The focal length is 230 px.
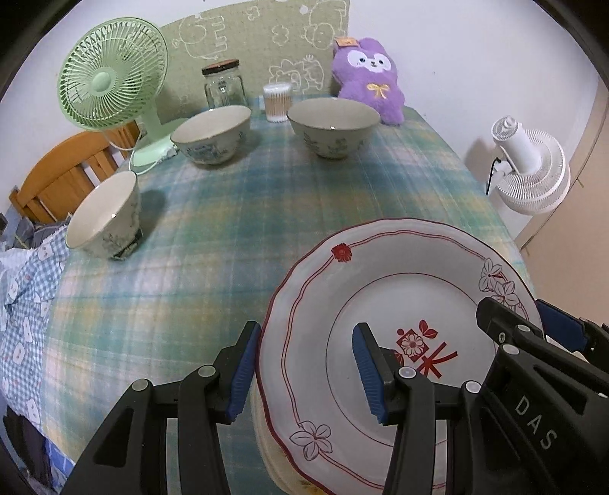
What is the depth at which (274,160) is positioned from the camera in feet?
1.044

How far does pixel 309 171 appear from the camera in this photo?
0.983ft

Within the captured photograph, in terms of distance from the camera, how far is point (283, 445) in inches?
3.04

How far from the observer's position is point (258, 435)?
129mm

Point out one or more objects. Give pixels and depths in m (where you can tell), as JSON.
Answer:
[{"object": "cotton-swab container", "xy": [278, 101], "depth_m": 0.354}, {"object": "white fan", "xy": [529, 168]}, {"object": "green fan", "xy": [112, 76]}, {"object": "purple plush toy", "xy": [367, 78], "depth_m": 0.321}, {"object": "glass jar", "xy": [223, 86]}]

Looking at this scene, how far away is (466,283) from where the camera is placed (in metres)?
0.131

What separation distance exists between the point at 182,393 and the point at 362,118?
1.192 feet

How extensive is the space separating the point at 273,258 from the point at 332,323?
114 mm

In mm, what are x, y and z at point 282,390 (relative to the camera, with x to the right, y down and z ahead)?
(-11, 58, 97)

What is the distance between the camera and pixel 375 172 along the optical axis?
0.297 metres

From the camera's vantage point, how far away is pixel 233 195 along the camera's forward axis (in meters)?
0.281

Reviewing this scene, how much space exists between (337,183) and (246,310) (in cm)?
19.2

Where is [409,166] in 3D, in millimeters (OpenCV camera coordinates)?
(155, -150, 308)

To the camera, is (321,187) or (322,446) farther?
(321,187)

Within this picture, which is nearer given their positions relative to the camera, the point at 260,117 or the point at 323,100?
the point at 323,100

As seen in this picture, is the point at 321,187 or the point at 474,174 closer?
the point at 321,187

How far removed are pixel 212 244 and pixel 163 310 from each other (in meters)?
0.090

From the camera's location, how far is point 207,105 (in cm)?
44.4
